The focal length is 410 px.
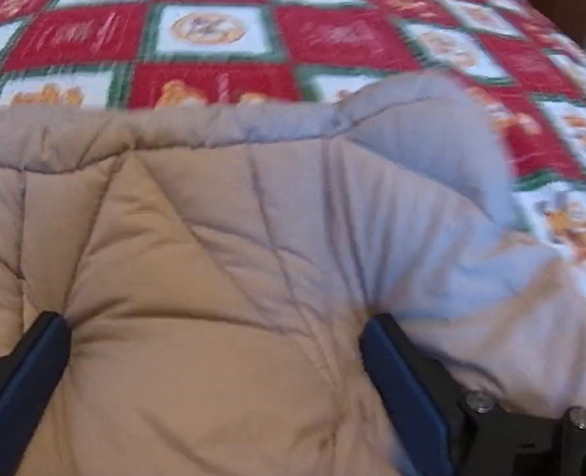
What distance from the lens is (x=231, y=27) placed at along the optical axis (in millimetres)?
266

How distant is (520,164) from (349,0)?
22.4 centimetres

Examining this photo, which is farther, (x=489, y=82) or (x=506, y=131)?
(x=489, y=82)

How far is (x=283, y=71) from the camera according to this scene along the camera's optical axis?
23.7 cm

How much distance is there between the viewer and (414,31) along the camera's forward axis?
30.5 cm

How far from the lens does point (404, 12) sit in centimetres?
33.1

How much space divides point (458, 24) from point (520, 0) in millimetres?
284

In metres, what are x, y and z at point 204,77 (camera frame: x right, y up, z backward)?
(-0.050, 0.095, -0.223)

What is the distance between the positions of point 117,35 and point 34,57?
0.207 ft

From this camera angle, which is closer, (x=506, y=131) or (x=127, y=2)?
(x=506, y=131)

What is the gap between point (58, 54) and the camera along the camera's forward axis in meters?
0.223

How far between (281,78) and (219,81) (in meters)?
0.038

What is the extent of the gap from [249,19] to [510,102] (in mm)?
209

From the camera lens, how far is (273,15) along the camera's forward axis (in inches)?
11.29

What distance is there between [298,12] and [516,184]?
215mm

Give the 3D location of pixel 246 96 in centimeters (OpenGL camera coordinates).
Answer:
(-2.5, 7.9, -21.6)

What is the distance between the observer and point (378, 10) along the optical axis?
1.065 feet

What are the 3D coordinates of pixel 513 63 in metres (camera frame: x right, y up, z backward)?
(0.211, 0.151, -0.307)

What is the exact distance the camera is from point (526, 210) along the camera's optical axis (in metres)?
0.193

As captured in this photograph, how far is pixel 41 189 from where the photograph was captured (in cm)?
13.4
